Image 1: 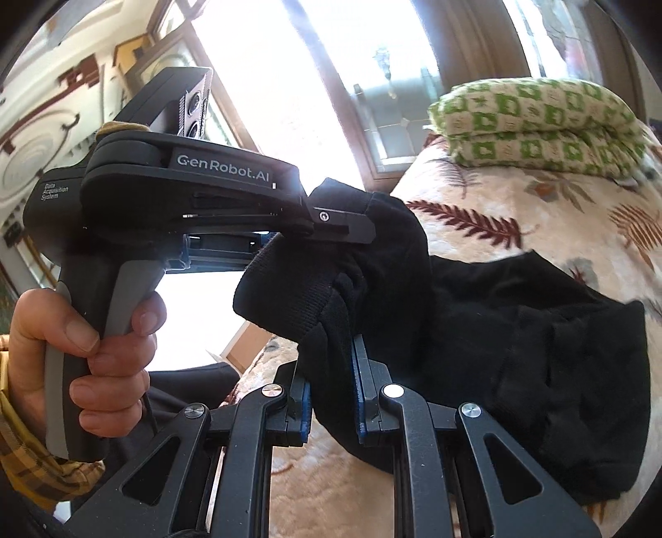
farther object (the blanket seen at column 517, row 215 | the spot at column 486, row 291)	the blanket seen at column 517, row 215
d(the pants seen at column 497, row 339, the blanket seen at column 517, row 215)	8 inches
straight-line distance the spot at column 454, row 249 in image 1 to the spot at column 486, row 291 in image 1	3 inches
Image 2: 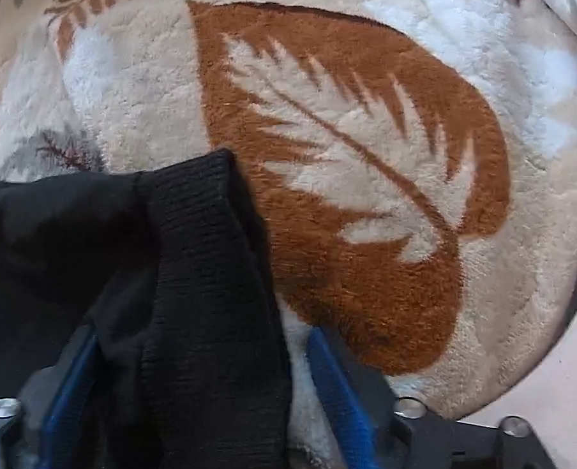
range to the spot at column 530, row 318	5 inches
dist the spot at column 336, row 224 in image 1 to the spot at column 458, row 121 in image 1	15 inches
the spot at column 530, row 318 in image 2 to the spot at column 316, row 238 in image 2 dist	3 inches
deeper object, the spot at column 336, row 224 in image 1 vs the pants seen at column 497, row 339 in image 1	the pants seen at column 497, row 339 in image 1
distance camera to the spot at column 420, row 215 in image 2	5 inches
